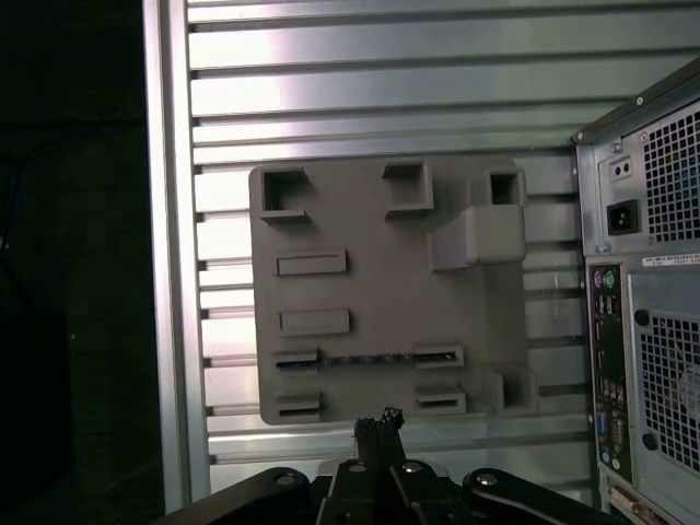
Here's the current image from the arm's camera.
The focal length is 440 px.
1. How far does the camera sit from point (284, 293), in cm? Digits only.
34.7
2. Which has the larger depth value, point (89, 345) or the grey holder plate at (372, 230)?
point (89, 345)
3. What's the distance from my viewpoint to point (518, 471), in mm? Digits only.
353
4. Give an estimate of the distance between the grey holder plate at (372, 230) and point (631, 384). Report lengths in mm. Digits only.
215
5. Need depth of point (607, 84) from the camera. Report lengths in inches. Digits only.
14.2
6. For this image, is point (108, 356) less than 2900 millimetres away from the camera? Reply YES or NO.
YES
